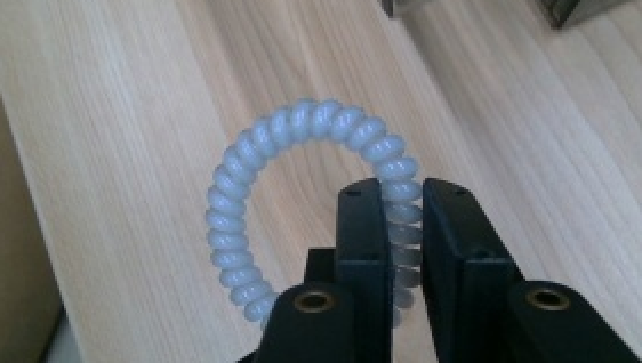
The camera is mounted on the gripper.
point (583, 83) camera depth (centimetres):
19.4
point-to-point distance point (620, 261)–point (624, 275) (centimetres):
0.5
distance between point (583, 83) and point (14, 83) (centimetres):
23.7
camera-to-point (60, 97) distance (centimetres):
21.7
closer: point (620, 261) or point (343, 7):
point (620, 261)
